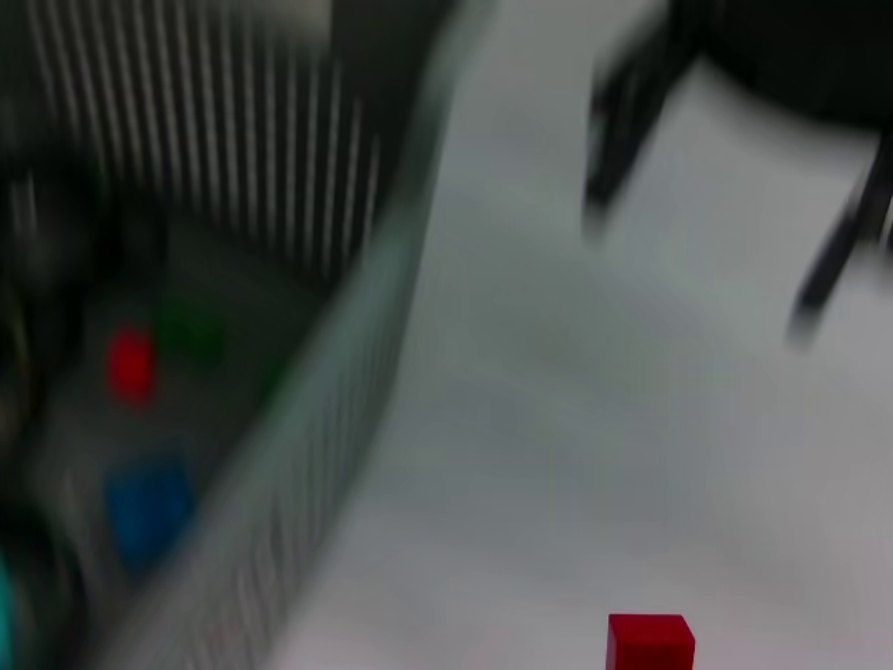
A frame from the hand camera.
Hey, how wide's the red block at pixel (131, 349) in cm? 2.1 cm
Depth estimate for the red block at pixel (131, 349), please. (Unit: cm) 37.8 cm
